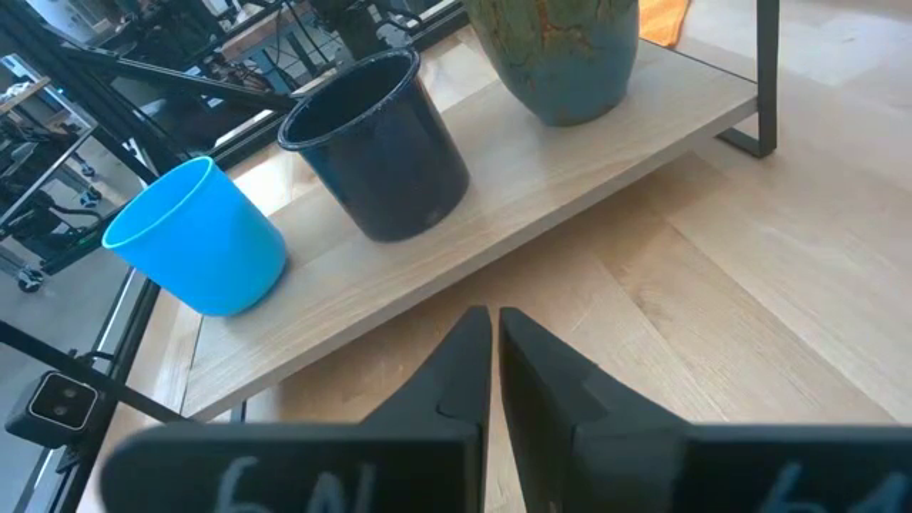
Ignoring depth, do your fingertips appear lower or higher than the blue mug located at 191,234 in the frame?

In the frame, the fingertips appear lower than the blue mug located at 191,234.

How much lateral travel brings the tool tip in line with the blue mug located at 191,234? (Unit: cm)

Around 17.1cm left.

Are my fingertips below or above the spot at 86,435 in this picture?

The fingertips appear above the spot at 86,435 in the picture.

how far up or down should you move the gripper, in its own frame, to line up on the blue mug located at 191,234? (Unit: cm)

Move 3.0cm down.

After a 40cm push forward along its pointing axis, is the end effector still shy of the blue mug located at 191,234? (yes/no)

No.

